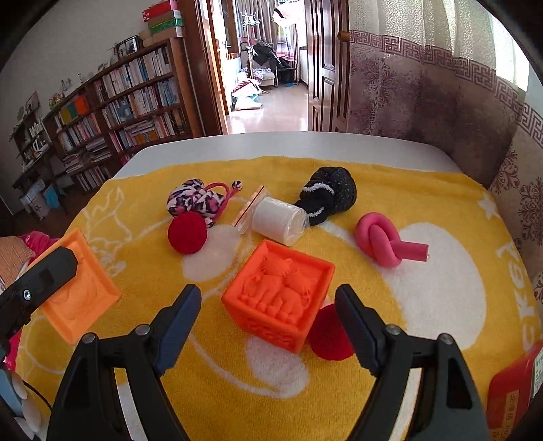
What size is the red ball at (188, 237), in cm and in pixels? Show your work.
Actual span ≈ 4.0 cm
Edges: (181, 213), (193, 253)
Span in pixels = √((193 - 181)² + (253 - 213)²) = 42 px
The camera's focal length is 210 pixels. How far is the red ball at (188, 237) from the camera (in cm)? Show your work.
Distance = focal length × actual span / span in pixels = 210 × 4.0 / 42 = 20.0 cm
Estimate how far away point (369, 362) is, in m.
0.062
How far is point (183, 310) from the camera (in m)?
0.090
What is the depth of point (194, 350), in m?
0.138
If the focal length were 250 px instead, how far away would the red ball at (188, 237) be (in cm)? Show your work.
Distance = focal length × actual span / span in pixels = 250 × 4.0 / 42 = 23.8 cm
